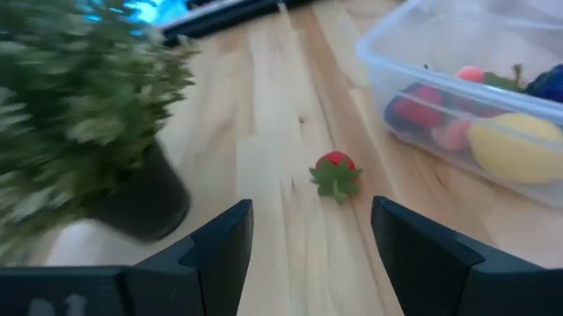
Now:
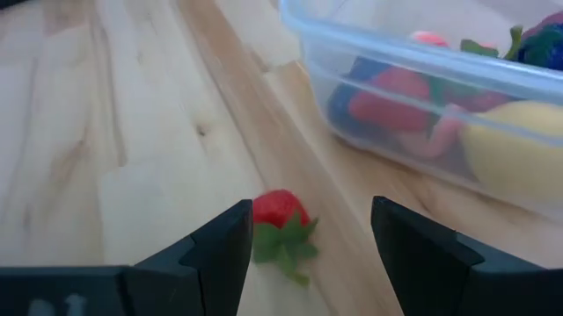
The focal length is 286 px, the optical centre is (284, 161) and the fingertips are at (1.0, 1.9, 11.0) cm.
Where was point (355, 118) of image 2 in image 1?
[399, 116]
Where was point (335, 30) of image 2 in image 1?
[391, 62]
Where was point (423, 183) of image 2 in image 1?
[445, 168]
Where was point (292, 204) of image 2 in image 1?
[346, 158]
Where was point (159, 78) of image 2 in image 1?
[281, 89]
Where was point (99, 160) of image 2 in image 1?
[239, 131]
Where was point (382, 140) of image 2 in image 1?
[420, 135]
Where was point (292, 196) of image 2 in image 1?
[348, 157]
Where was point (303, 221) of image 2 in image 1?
[351, 167]
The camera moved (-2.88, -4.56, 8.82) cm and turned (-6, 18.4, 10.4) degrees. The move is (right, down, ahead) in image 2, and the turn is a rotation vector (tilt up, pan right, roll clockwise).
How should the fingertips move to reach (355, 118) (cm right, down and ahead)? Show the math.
In image 1: (399, 116)
Lens distortion: small
Corrected for the turn = (399, 116) rotated by (6, -18.4, -10.4) degrees = (291, 77)
Shift in x = 291 - 355 = -64 px
Pixels from centre = 291 - 284 = 7 px
Depth = (focal length × move right - pixels from centre × move ahead) / shift = (286 × (-2.88) - 7 × 8.82) / (-64) = (-823.68 - 61.74) / (-64) = -885.42 / (-64) = 13.8 cm
Right of the camera = (x - centre x) × depth / focal length = (355 - 284) × 13.8 / 286 = 3.4 cm
Down from the camera = (y - centre y) × depth / focal length = (118 - 161) × 13.8 / 286 = -2.1 cm
Offset = (right, down, depth) - fingertips = (3.4, -2.1, 13.8) - (1.0, 1.9, 11.0) = (2.4, -4.0, 2.8) cm
Between the fingers? no
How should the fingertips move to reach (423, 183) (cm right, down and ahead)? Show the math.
In image 1: (445, 168)
Lens distortion: small
Corrected for the turn = (445, 168) rotated by (6, -18.4, -10.4) degrees = (337, 120)
Shift in x = 337 - 423 = -86 px
Pixels from centre = 337 - 284 = 53 px
Depth = (focal length × move right - pixels from centre × move ahead) / shift = (286 × (-2.88) - 53 × 8.82) / (-86) = (-823.68 - 467.46) / (-86) = -1291.14 / (-86) = 15.0 cm
Right of the camera = (x - centre x) × depth / focal length = (423 - 284) × 15.0 / 286 = 7.3 cm
Down from the camera = (y - centre y) × depth / focal length = (183 - 161) × 15.0 / 286 = 1.2 cm
Offset = (right, down, depth) - fingertips = (7.3, 1.2, 15.0) - (1.0, 1.9, 11.0) = (6.3, -0.7, 4.0) cm
Between the fingers? no
